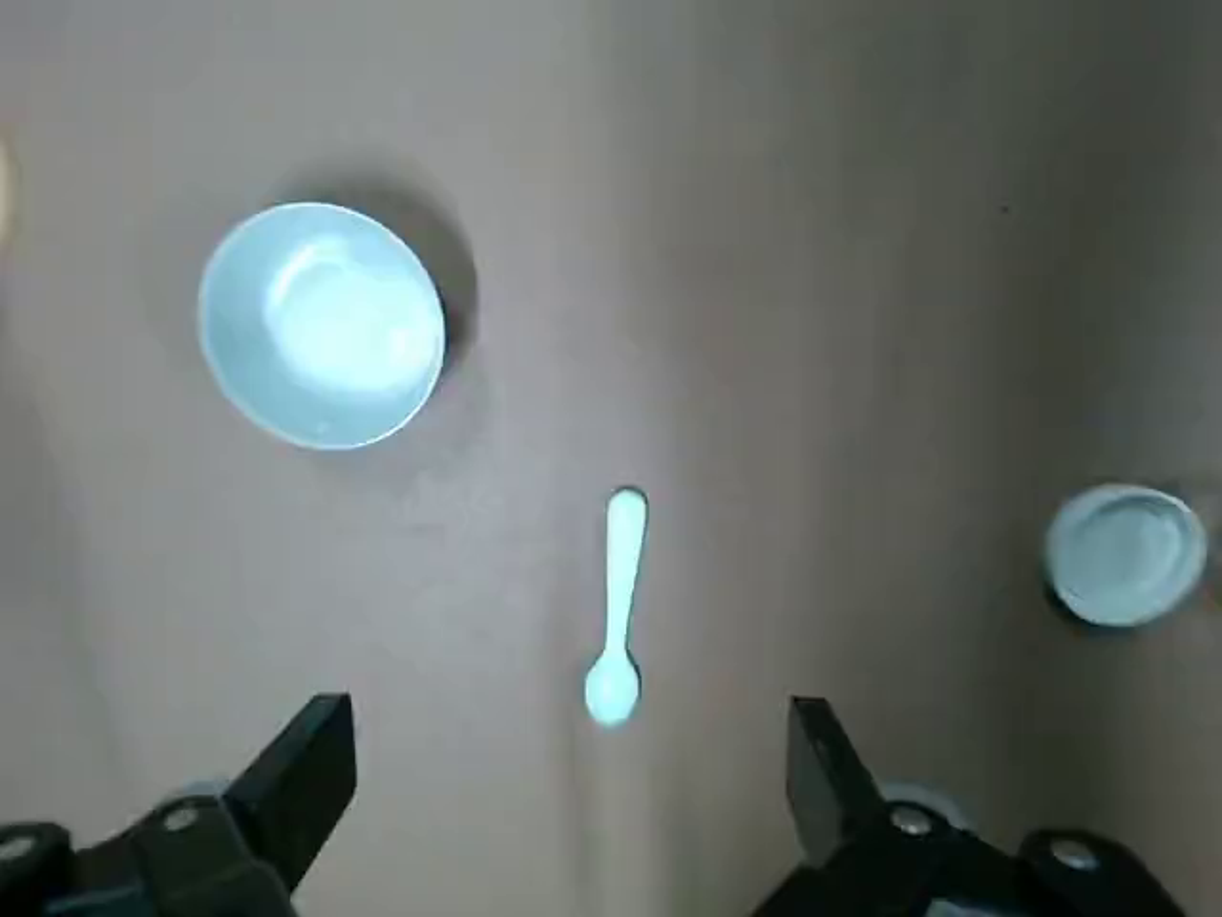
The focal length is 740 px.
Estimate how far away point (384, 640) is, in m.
0.459
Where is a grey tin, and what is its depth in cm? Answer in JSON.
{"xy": [1125, 554], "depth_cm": 43.6}
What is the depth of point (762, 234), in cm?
39.1
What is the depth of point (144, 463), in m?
0.428
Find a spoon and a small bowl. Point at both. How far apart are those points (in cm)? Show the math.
Spoon: pixel (615, 608), depth: about 45.1 cm
Small bowl: pixel (321, 325), depth: about 40.0 cm
Offset across the image: about 22.7 cm
Depth offset = 45.1 - 40.0 = 5.1 cm
Straight-line distance = sqrt(offset across the image^2 + depth offset^2) = sqrt(22.7^2 + 5.1^2) = 23.3 cm
